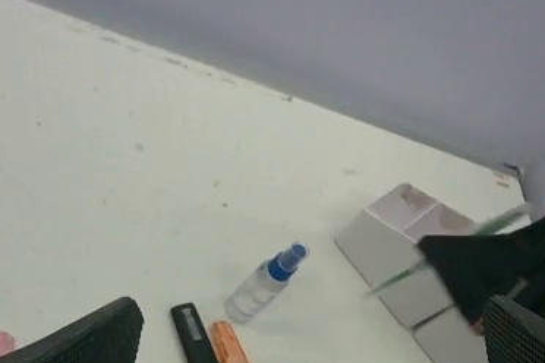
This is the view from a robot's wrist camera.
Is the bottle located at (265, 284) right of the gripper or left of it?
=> Left for the bottle located at (265, 284).
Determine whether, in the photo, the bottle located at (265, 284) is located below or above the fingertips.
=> The bottle located at (265, 284) appears above the fingertips in the photo.
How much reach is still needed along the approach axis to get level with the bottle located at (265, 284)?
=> It's 23.8cm.
